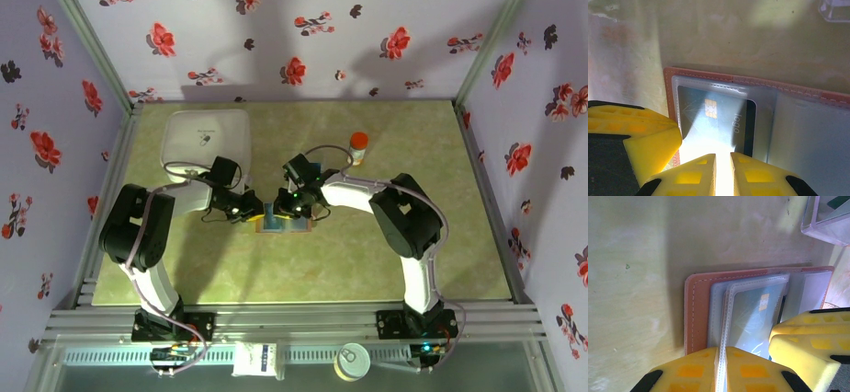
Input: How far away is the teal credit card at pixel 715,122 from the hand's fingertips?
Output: Around 23 millimetres.
